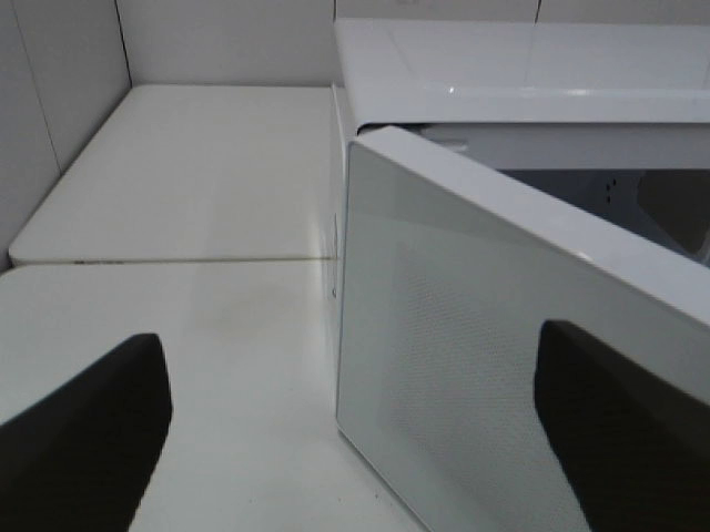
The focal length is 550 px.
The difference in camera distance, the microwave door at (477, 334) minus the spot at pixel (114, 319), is -26cm.
